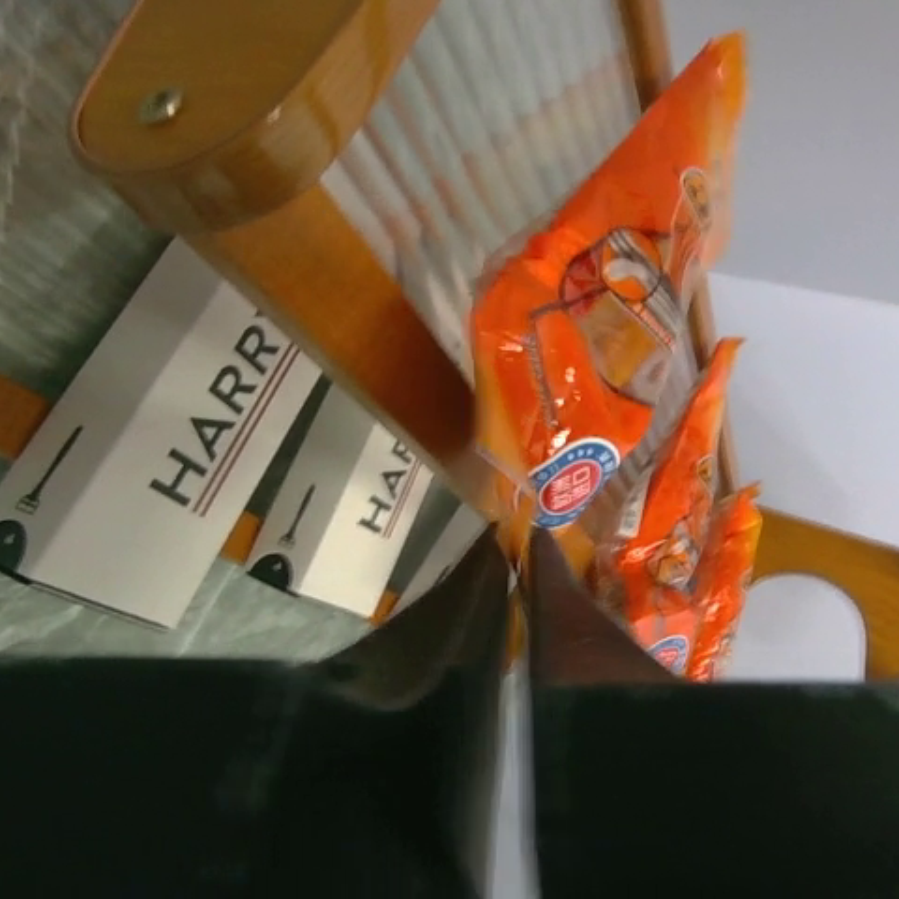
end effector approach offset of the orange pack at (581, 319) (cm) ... 3.5
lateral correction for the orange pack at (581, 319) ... right
